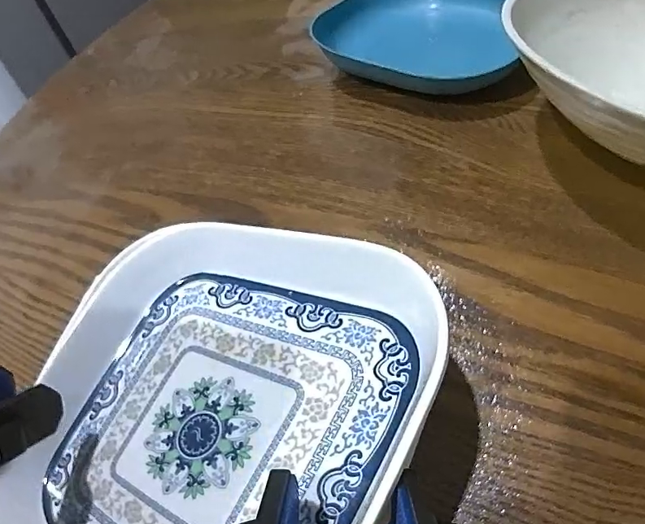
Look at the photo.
Say which is nearer to the lens: the spot at pixel (12, 332) or the spot at pixel (163, 471).
a) the spot at pixel (12, 332)
b) the spot at pixel (163, 471)
b
Estimate how far from the lens the spot at pixel (190, 87) is.
a) 23.5 inches
b) 12.8 inches
b
For this image, determine the depth of the spot at pixel (252, 38).
a) 2.7 inches
b) 8.0 inches
c) 4.6 inches
d) 13.8 inches
d
Estimate the distance between the camera and the spot at pixel (229, 393).
a) 6.3 inches
b) 3.2 inches
c) 1.6 inches
d) 12.4 inches
a
I need to know which is nearer the camera, the spot at pixel (111, 361) or the spot at pixel (443, 341).
a) the spot at pixel (111, 361)
b) the spot at pixel (443, 341)
b
How far are the spot at pixel (111, 361) and the spot at pixel (12, 332) from each other?
a) 3.5 inches
b) 2.4 inches
a
how far between the spot at pixel (252, 38) and the spot at pixel (229, 393)
a) 11.3 inches
b) 21.0 inches
c) 38.8 inches
d) 71.9 inches
a
